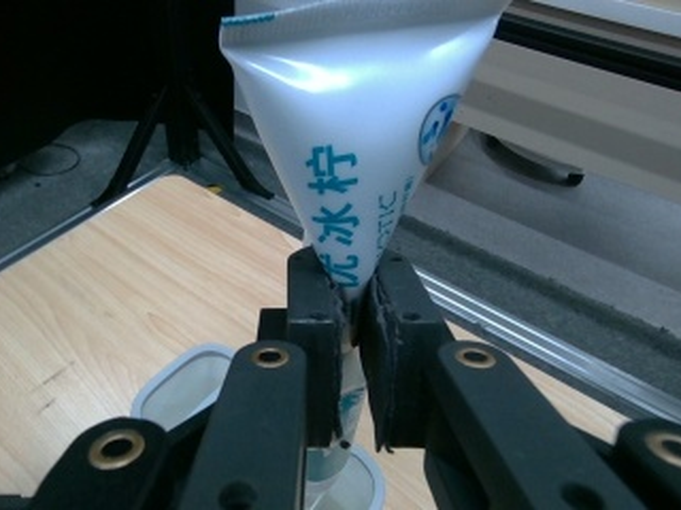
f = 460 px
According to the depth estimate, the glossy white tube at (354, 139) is 0.07m from the camera.
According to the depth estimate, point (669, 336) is 1.33m from the camera.
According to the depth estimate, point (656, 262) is 1.54m from the camera.
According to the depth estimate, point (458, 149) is 1.88m from the camera.
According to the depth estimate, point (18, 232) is 1.30m from the camera.
